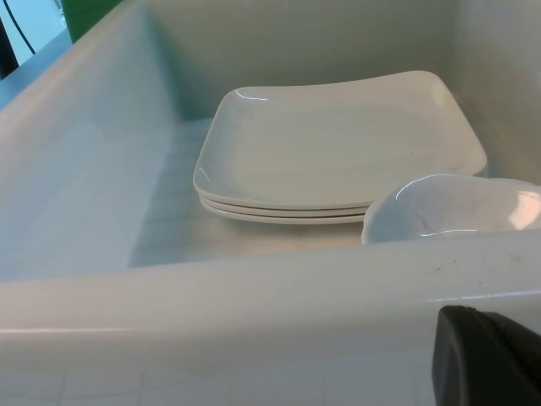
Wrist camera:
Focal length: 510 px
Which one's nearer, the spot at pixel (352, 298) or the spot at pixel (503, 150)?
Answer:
The spot at pixel (352, 298)
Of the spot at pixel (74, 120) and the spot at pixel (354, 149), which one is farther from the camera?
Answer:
The spot at pixel (354, 149)
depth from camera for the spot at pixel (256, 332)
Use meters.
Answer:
0.138 metres
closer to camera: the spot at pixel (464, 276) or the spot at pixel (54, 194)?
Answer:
The spot at pixel (464, 276)
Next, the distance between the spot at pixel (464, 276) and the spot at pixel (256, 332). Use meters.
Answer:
0.059 metres
